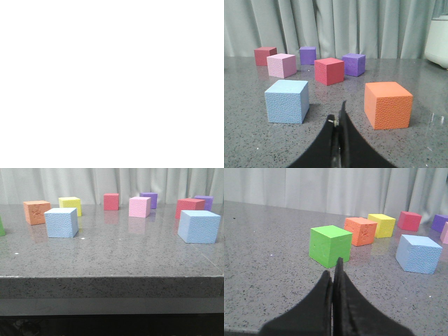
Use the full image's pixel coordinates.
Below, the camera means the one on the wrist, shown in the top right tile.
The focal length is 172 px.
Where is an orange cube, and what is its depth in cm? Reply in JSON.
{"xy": [387, 104], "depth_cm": 26.9}
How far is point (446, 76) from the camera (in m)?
0.54
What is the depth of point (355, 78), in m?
0.52
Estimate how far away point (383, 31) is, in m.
0.73
